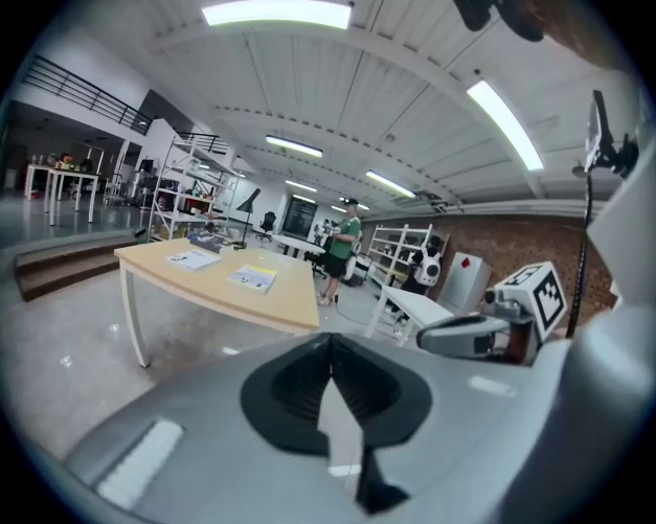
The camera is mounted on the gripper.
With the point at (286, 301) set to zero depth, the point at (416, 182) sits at 7.1 feet.
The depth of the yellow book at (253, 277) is 2.4 feet.
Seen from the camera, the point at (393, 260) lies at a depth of 13.6 feet.
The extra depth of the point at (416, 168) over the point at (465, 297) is 2.3 feet.
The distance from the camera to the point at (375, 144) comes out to 7.8 feet.
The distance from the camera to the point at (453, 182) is 8.0 feet.
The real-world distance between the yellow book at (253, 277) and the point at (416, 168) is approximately 11.4 feet.
